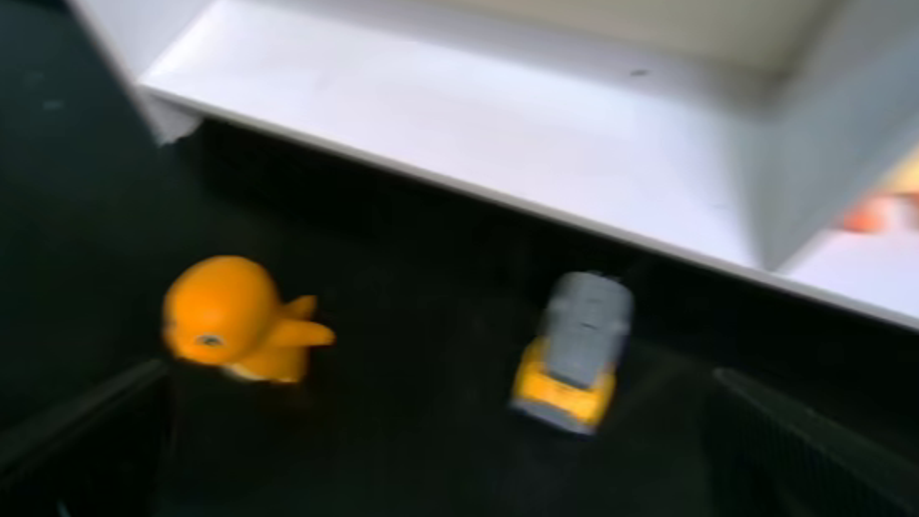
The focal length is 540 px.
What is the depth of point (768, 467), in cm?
7.8
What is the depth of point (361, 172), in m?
0.54
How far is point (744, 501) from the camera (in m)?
0.09
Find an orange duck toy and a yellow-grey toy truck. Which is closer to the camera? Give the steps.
Orange duck toy: pixel (236, 322), depth ≈ 32.1 cm
Yellow-grey toy truck: pixel (582, 354), depth ≈ 35.7 cm
Compare the depths: 32.1 < 35.7
Closer to the camera: orange duck toy
